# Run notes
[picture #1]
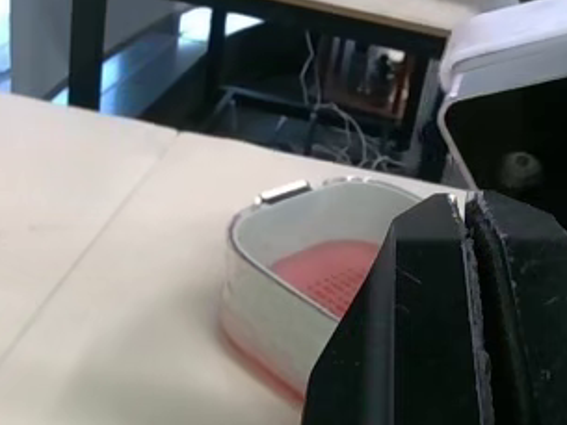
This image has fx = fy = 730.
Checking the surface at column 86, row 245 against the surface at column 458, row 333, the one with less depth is the surface at column 458, row 333.
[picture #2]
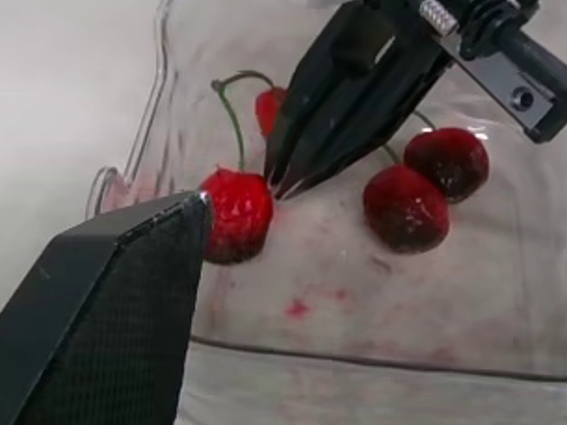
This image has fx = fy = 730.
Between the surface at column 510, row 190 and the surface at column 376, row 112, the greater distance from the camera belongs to the surface at column 510, row 190.
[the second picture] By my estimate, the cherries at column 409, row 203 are 25 cm from the camera.
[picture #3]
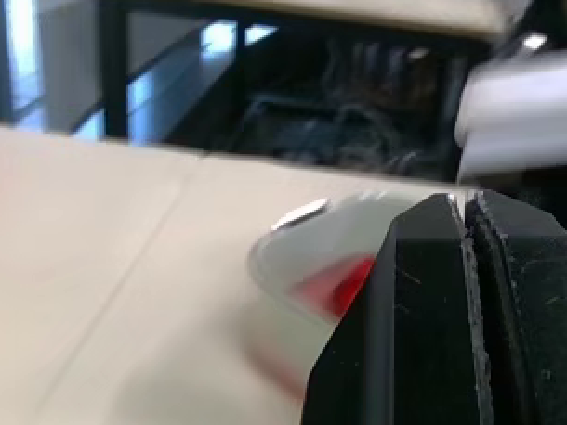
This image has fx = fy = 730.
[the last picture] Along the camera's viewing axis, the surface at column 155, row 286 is 53 cm out.
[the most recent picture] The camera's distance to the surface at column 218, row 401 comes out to 44 cm.
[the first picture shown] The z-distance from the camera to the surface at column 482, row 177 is 15 cm.
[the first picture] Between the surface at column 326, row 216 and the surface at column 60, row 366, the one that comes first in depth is the surface at column 60, row 366.
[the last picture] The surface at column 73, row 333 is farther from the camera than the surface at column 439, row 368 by 43 cm.
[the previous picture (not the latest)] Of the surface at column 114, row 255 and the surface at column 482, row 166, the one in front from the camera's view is the surface at column 114, row 255.
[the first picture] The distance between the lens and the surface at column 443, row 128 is 14 cm.
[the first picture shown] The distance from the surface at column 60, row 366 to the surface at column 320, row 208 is 19 cm.
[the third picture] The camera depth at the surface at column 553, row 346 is 6 cm.
